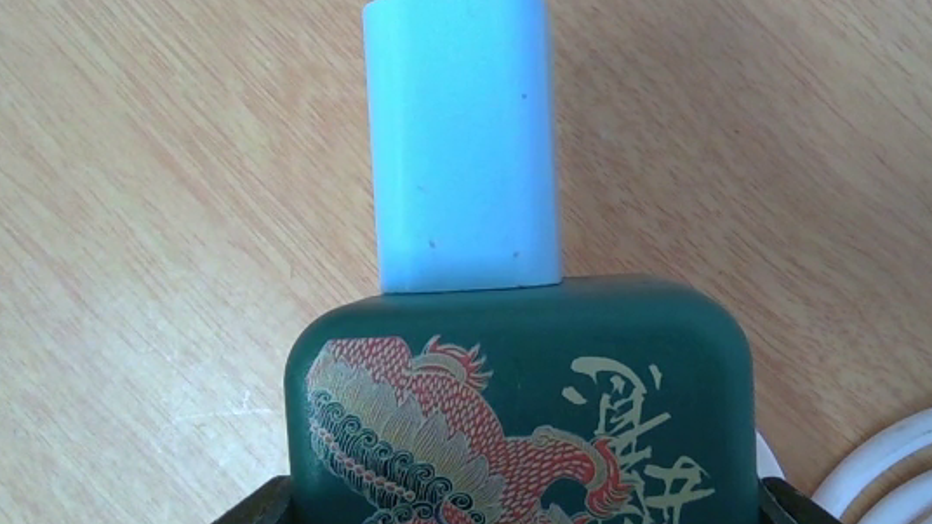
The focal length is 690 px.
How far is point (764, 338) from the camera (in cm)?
16.0
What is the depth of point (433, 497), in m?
0.079
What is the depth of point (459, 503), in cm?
7.8
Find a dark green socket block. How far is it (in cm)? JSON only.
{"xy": [524, 462], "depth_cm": 7.8}
